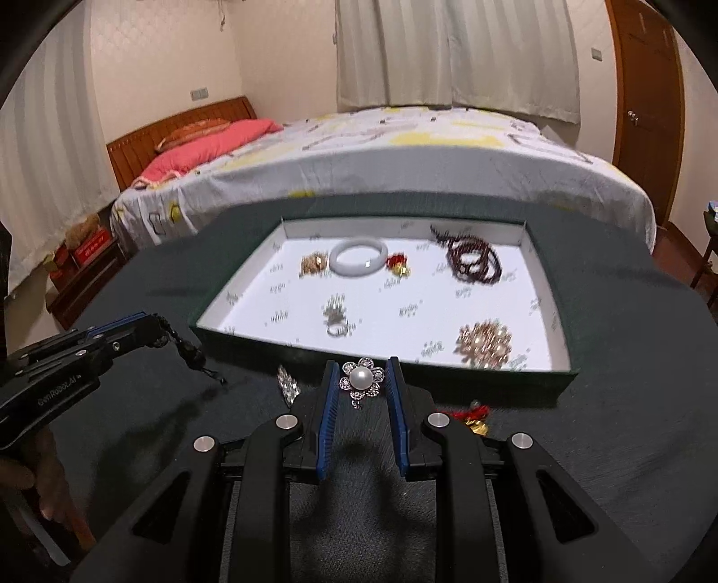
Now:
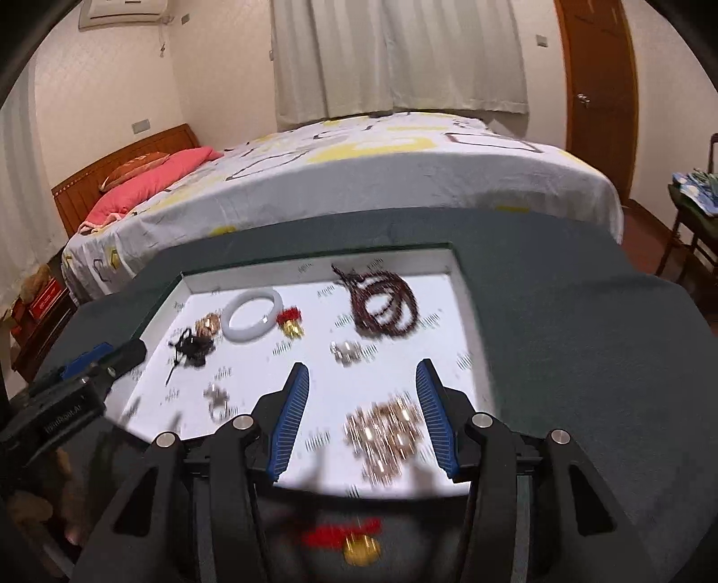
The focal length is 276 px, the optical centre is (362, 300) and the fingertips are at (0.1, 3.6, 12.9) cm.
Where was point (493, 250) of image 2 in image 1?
[550, 236]
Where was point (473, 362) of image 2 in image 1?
[542, 306]
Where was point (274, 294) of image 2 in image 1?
[380, 243]
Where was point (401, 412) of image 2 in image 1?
[497, 331]
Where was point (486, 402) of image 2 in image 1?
[555, 331]
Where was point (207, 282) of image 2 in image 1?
[307, 229]
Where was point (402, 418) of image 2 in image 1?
[498, 334]
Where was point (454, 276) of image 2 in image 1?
[525, 248]
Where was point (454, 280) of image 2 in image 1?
[525, 250]
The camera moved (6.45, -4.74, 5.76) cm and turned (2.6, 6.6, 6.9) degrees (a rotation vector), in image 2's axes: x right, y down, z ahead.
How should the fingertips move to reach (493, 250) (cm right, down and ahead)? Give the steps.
In image 1: (550, 236)
Lens distortion: too large to triangulate
Depth ≈ 30.4 cm
Right of the camera ≈ 15.8 cm
Down from the camera ≈ -6.2 cm
Offset = (right, down, depth) - fingertips = (15.8, -6.2, 30.4) - (0.1, 3.6, 12.9) = (15.7, -9.8, 17.5) cm
Between the fingers? no
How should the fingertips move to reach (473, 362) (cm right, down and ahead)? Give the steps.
In image 1: (542, 306)
Lens distortion: too large to triangulate
Depth ≈ 17.9 cm
Right of the camera ≈ 7.8 cm
Down from the camera ≈ 4.3 cm
Offset = (right, down, depth) - fingertips = (7.8, 4.3, 17.9) - (0.1, 3.6, 12.9) = (7.7, 0.7, 5.0) cm
Between the fingers? no
